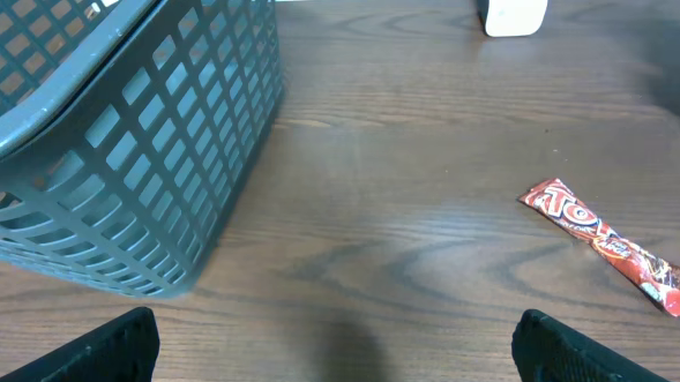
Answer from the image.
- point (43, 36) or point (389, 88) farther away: Point (389, 88).
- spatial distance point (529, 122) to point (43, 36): 609 millimetres.
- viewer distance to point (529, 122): 512 millimetres.
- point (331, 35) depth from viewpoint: 653 millimetres.
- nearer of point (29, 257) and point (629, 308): Point (29, 257).
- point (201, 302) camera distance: 391 millimetres.
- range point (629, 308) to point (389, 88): 395 millimetres.
